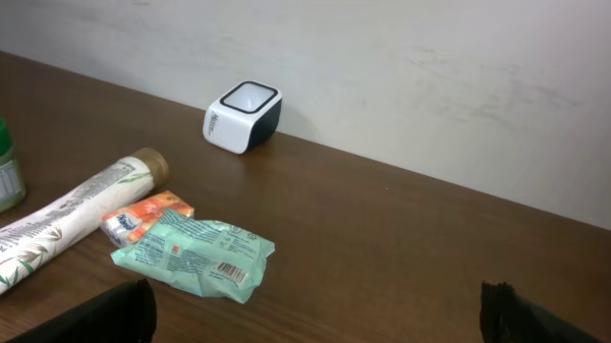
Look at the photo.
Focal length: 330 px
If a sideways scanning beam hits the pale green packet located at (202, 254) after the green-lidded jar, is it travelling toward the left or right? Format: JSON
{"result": "right"}
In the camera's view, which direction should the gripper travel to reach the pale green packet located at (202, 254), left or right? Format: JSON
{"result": "left"}
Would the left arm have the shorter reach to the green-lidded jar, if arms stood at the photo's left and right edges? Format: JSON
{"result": "yes"}
